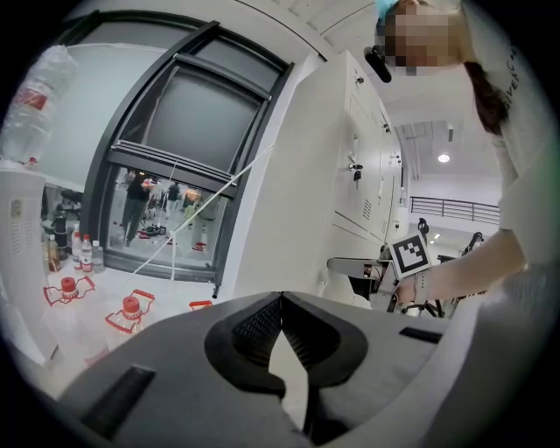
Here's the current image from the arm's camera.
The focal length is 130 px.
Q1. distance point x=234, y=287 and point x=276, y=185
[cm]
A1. 54.0 centimeters

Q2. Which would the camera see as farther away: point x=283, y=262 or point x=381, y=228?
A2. point x=381, y=228

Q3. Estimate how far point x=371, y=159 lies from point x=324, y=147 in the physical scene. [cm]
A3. 23.7 centimeters

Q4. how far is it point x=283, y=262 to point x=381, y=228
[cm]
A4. 53.5 centimeters

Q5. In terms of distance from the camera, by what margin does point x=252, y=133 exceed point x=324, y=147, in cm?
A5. 50.1 centimeters

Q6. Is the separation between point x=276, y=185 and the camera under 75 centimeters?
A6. yes

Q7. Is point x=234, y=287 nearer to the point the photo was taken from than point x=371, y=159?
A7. no

